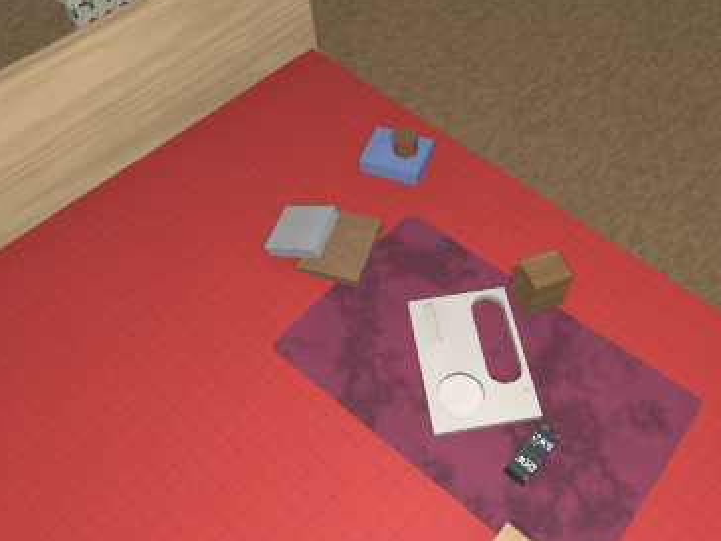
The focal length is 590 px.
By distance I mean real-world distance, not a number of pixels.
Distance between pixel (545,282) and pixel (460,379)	14 centimetres
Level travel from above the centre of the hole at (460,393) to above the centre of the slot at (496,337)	8 centimetres
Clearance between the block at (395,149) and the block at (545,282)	20 centimetres
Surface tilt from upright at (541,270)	89°
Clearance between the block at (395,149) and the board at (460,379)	19 centimetres
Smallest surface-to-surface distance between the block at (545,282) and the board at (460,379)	1 centimetre
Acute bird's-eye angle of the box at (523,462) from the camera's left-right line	47°
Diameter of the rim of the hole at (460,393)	5 centimetres
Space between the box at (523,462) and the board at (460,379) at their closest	1 centimetre
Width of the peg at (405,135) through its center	3 centimetres
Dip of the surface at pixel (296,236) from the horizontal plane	18°
